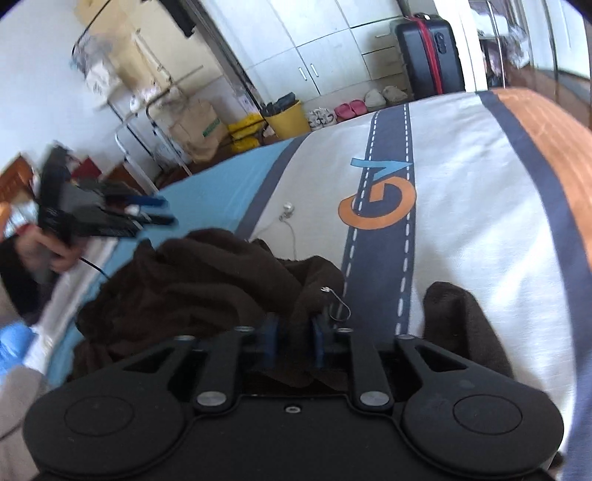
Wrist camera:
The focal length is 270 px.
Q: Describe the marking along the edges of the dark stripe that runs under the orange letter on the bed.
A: It has white dashed lines running along its edges.
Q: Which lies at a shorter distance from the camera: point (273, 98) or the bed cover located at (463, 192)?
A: The bed cover located at (463, 192).
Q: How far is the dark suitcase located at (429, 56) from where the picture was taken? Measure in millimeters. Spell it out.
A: Six hundred sixty-seven millimetres.
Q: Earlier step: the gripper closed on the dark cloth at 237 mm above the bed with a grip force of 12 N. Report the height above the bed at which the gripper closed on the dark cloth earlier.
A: 237 mm
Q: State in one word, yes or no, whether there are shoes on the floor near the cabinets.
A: Yes
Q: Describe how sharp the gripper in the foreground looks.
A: The gripper in the foreground looks blurry and out of focus.
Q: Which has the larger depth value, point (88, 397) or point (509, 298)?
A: Point (509, 298).
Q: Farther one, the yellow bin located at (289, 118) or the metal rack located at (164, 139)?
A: The metal rack.
